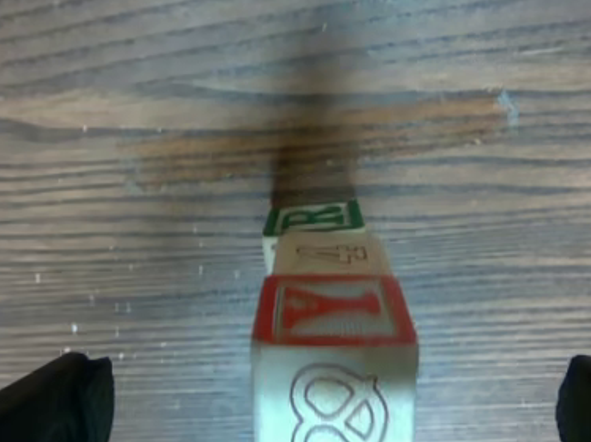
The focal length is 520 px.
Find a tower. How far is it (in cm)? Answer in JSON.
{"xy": [331, 352], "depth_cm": 9.0}
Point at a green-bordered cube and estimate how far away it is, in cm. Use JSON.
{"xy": [315, 215], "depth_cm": 16.1}
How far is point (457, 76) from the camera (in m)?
0.16
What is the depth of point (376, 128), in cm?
16.8
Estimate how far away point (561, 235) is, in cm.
17.9
